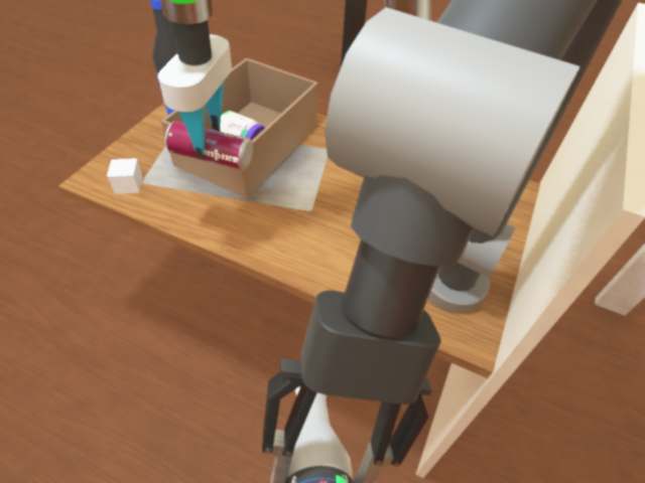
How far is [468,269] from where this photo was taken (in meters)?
0.750

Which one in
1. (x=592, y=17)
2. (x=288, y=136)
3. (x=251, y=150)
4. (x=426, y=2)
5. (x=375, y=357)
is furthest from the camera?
(x=288, y=136)

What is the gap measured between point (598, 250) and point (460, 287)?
0.321 m

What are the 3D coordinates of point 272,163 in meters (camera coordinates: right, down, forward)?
(-0.111, -0.173, 1.016)

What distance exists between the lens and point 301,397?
0.321 m

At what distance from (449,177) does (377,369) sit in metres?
0.136

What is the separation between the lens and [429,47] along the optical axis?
21.2cm

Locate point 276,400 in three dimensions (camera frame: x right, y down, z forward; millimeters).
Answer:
(-31, 110, 314)

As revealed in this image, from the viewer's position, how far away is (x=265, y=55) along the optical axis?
2590 millimetres

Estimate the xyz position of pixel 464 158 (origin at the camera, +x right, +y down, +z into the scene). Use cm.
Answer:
(6.4, -3.7, 20.6)

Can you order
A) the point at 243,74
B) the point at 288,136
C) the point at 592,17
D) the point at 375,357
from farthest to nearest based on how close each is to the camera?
the point at 243,74 > the point at 288,136 > the point at 592,17 > the point at 375,357

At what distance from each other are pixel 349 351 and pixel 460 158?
0.136 metres

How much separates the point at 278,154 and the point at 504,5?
0.824 m

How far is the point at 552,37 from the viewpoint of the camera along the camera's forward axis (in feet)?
0.760

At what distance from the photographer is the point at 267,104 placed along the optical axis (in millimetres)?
1171

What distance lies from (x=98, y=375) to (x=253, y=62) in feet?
3.305

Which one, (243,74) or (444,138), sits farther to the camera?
(243,74)

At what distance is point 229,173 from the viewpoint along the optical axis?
0.943 meters

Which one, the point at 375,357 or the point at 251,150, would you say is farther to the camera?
the point at 251,150

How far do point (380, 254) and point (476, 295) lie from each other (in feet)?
1.939

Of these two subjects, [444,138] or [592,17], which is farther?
[592,17]

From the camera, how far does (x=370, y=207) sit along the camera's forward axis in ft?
0.817

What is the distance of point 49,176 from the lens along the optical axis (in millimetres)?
1903
